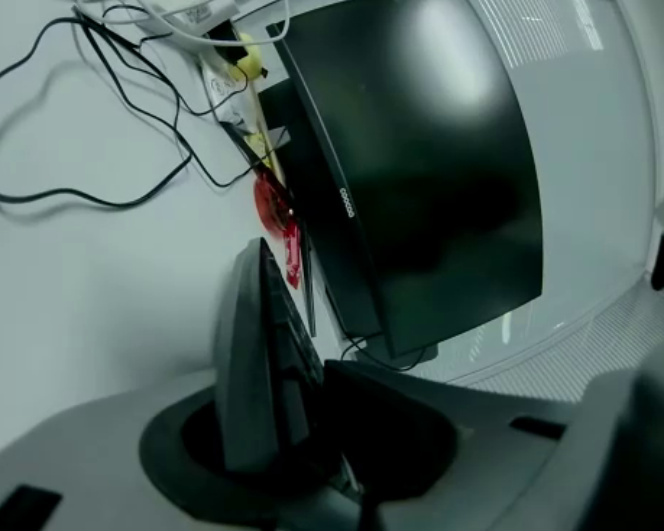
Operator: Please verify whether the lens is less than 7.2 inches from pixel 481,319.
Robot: No
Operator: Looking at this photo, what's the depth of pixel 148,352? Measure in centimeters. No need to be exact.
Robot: 8 centimeters
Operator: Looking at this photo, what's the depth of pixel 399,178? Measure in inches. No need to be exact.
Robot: 12 inches
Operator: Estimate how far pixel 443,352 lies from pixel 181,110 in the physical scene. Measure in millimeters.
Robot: 870 millimeters
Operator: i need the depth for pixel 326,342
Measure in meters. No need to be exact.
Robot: 0.41 meters
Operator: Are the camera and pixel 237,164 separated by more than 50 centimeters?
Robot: No
